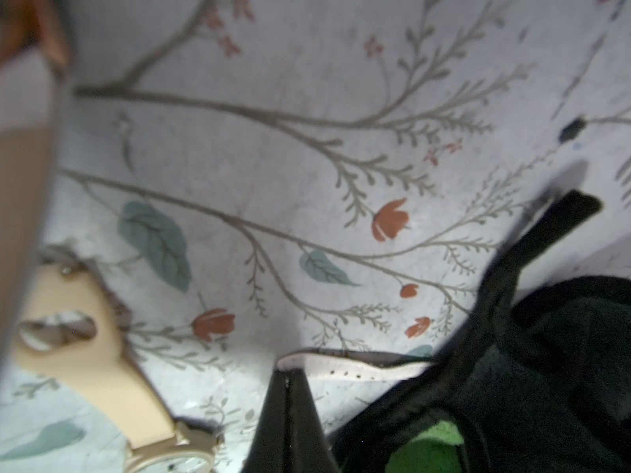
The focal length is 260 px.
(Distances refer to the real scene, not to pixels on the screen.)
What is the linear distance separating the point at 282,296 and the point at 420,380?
9.2 centimetres

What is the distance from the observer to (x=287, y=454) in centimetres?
6.0

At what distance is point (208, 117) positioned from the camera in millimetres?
44

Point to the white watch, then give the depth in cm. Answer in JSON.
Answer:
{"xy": [347, 368], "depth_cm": 10.4}

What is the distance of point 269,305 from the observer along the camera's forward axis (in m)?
0.073

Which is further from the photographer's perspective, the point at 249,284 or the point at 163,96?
the point at 249,284

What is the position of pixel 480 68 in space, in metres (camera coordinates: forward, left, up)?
(0.056, -0.033, 0.032)

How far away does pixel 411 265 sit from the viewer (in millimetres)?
84

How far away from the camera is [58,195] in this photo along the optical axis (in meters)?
0.042

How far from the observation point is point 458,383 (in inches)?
4.84

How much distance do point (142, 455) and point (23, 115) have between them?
0.327ft

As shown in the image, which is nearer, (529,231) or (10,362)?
(10,362)

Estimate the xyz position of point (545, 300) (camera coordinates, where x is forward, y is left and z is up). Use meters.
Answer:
(0.118, -0.095, -0.025)

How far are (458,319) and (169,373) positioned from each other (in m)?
0.107

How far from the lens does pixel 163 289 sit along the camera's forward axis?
0.059 meters

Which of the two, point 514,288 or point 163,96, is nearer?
point 163,96

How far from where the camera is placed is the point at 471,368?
0.399 feet

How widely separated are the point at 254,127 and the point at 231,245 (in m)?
0.025
